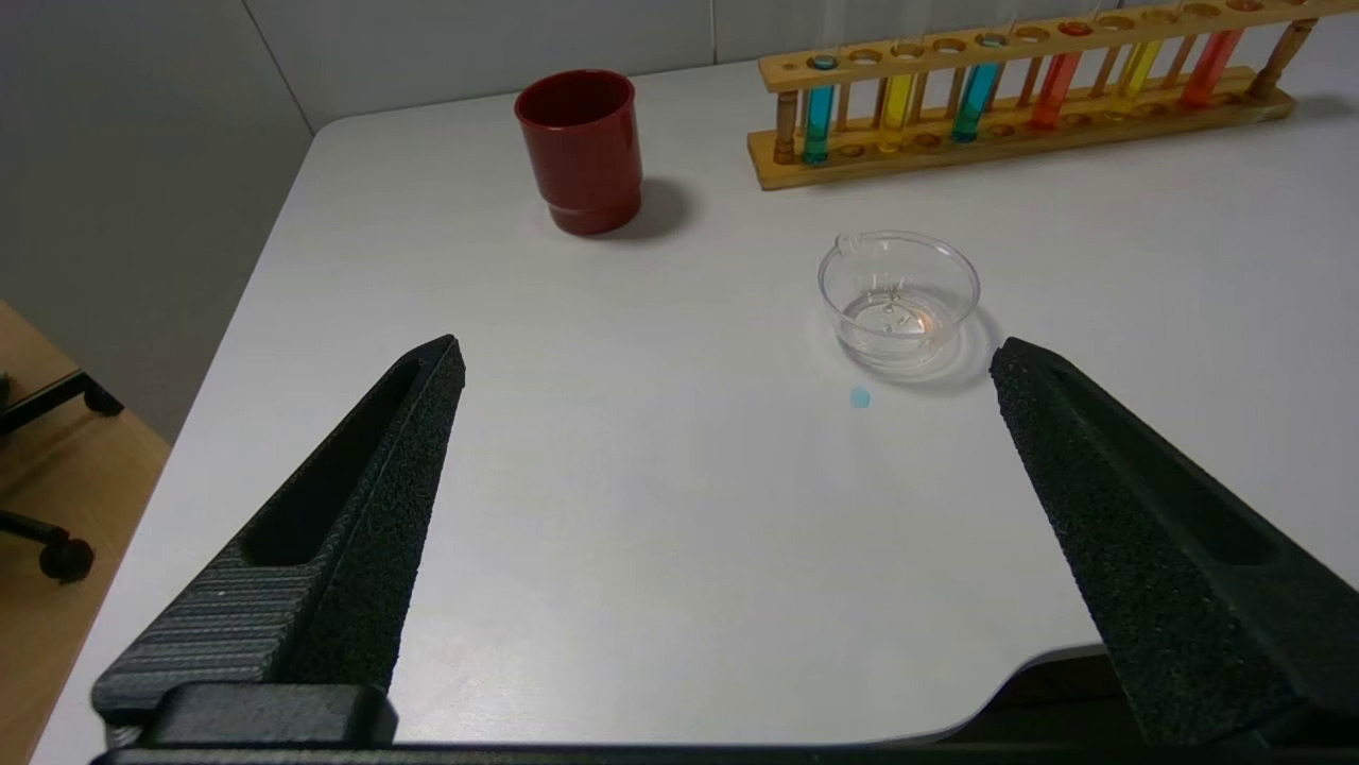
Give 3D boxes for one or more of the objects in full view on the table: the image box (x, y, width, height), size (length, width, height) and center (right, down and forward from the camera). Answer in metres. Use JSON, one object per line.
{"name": "clear glass bowl", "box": [819, 231, 161, 140], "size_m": [0.087, 0.083, 0.033], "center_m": [0.131, -0.050, 0.412]}

